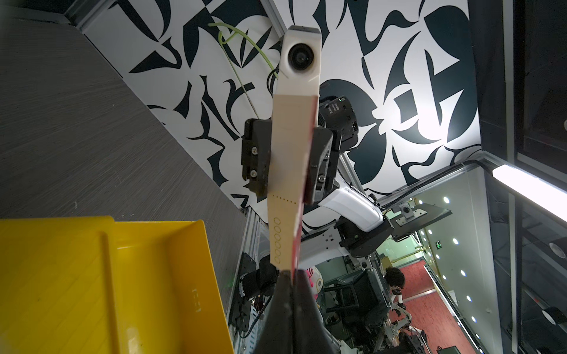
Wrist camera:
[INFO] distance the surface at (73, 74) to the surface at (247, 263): 64.6 cm.
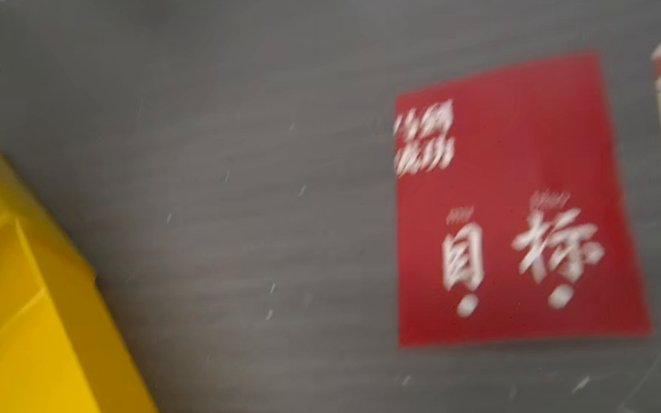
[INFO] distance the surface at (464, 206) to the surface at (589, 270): 6.1 cm.
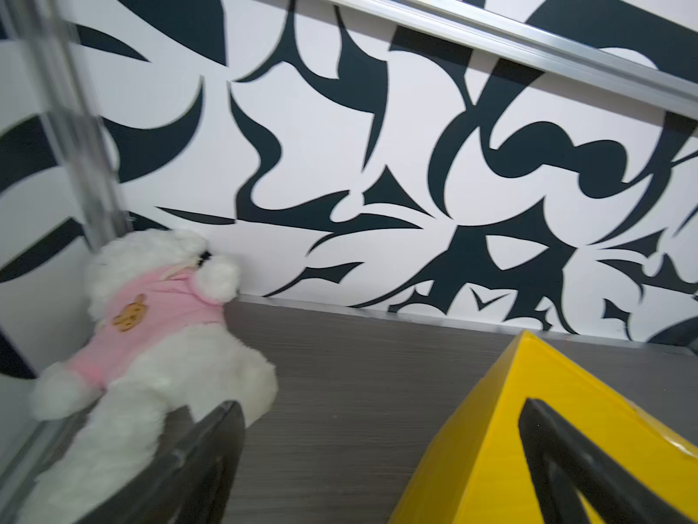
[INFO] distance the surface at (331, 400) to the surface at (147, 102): 39.0 cm.
